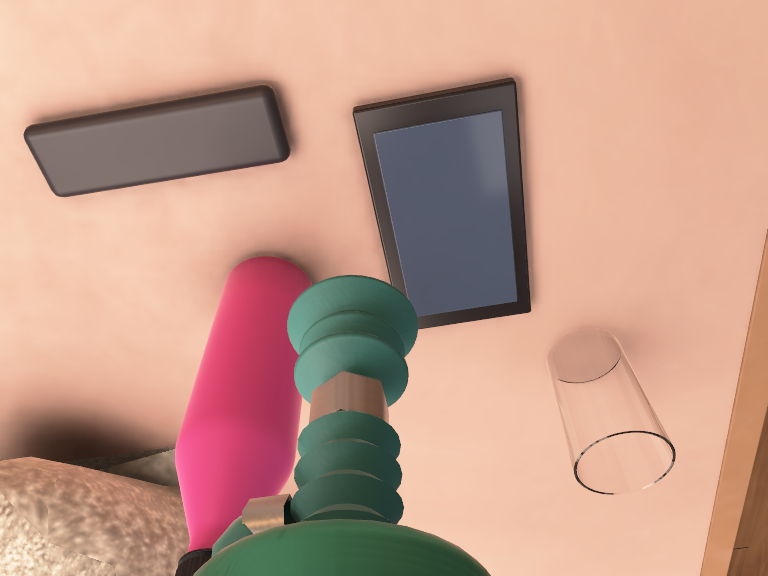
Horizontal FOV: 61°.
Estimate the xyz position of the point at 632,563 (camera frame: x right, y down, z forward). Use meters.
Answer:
(0.275, 0.305, 0.720)

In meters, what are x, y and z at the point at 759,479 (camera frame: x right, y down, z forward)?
(1.076, 0.549, 1.865)

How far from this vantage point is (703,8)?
14.65 inches

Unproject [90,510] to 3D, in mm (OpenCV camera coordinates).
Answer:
(-228, 173, 506)

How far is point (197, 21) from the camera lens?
37.2 cm

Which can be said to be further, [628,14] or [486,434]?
[486,434]

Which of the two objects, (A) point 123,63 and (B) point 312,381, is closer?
(B) point 312,381

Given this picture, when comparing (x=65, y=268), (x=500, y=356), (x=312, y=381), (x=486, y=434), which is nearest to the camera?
(x=312, y=381)

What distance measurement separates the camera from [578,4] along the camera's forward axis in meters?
0.37

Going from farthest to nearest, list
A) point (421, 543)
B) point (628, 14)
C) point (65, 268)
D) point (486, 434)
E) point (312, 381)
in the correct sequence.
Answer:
point (486, 434)
point (65, 268)
point (628, 14)
point (312, 381)
point (421, 543)

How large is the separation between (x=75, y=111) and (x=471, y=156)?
24.8 cm

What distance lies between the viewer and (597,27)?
1.238ft

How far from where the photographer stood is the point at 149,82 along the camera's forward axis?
393 millimetres

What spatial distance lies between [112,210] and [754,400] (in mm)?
542

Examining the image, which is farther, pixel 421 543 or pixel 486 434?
pixel 486 434

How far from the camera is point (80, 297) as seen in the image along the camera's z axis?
48.8cm

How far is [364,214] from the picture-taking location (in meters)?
0.45

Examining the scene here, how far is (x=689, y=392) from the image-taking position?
559 mm

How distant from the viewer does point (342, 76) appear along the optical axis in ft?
1.29

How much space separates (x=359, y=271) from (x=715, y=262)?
262 millimetres

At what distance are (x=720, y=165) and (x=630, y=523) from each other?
407 millimetres

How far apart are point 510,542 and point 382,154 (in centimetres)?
47.3

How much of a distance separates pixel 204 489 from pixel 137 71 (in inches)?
9.66
